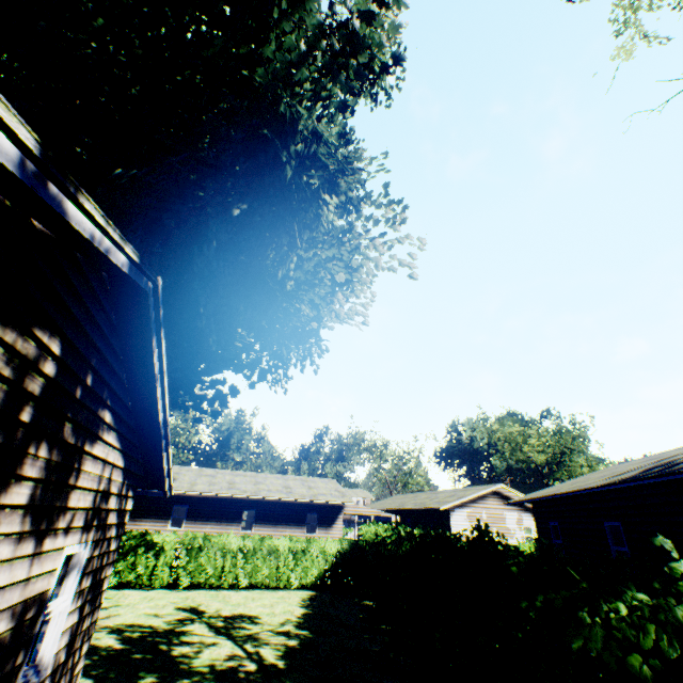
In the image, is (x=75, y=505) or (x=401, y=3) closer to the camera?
(x=75, y=505)

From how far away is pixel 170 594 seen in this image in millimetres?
14461

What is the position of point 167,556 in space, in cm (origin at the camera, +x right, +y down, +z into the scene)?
(-841, 1037, 1647)

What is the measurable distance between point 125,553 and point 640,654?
1897cm

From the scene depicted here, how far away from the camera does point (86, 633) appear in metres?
6.08

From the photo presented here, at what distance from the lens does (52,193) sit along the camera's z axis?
86.8 inches

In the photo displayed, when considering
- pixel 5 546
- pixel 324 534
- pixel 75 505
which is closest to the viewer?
pixel 5 546

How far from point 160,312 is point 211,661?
8.86 meters

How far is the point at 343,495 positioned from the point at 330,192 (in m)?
25.6

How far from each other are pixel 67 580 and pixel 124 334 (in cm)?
385

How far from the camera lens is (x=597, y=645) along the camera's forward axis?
202 cm

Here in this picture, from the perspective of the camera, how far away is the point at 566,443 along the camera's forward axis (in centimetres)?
7600

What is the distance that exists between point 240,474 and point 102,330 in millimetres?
29902

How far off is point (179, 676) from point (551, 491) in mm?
14978

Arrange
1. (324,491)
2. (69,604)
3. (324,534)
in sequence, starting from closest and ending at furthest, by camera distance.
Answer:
(69,604)
(324,534)
(324,491)

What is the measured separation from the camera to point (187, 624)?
10.8 meters

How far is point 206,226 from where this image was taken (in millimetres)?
12367

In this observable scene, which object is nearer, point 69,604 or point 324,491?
point 69,604

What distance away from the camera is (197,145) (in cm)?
1045

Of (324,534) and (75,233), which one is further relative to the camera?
(324,534)

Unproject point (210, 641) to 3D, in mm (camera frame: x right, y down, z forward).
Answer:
(-3625, 8330, 9469)

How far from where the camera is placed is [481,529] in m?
5.02

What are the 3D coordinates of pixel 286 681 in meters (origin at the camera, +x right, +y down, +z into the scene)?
(-1.20, 7.40, 7.44)
